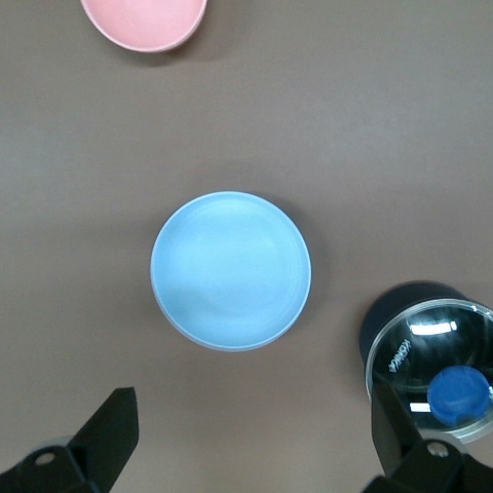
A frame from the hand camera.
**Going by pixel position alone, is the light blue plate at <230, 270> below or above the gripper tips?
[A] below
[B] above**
B

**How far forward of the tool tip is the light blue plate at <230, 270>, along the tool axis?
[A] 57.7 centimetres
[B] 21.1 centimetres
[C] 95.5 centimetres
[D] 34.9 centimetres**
D

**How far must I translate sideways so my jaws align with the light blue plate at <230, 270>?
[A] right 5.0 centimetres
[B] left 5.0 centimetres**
B

